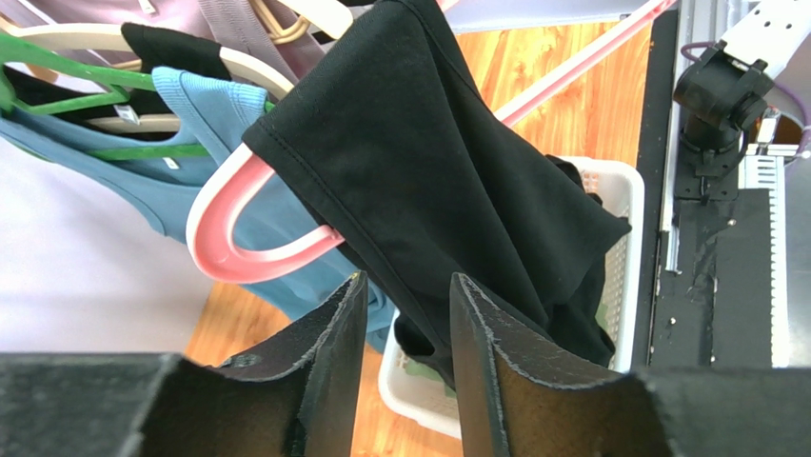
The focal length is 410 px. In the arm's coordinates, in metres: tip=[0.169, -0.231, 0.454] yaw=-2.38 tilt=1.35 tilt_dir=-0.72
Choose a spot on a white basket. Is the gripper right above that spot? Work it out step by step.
White basket: pixel (412, 394)
Spot straight below the gripper: (543, 390)
Offset right in the picture ≈ -0.141 m
Offset up in the picture ≈ -0.009 m
Picture right, in the arm's axes = (cos(yaw), sin(yaw)) = (cos(-2.38), sin(-2.38)) = (-0.724, -0.690)
Picture up, in the arm's axes = (-sin(yaw), cos(yaw)) = (0.690, -0.724)
Move = offset right * picture right + offset up * picture up = -0.141 * (-0.724, -0.690) + (-0.009) * (0.690, -0.724) = (0.096, 0.104) m
Goal = tip + move = (0.169, -0.231) + (0.096, 0.104) = (0.265, -0.127) m
Length of the move = sqrt(0.096^2 + 0.104^2) = 0.142 m
Lined up (within 0.02 m)? 0.142 >= 0.02, so no
